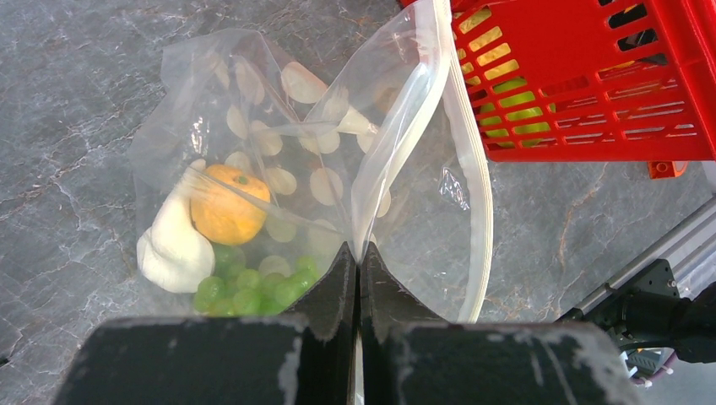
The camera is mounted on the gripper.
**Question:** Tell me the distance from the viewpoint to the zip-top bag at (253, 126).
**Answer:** Around 0.317 metres.

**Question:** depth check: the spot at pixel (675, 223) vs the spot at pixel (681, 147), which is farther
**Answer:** That would be the spot at pixel (675, 223).

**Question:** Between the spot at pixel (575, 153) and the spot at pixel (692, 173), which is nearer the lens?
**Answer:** Pretty sure it's the spot at pixel (575, 153).

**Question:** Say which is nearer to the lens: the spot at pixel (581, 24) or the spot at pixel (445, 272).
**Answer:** I'd say the spot at pixel (581, 24).

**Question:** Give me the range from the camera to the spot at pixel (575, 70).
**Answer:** The camera is 0.254 metres from the spot at pixel (575, 70).

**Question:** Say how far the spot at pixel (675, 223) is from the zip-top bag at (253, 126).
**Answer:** 0.616 metres

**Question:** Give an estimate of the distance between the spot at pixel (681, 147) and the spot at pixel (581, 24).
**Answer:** Somewhere around 0.098 metres.

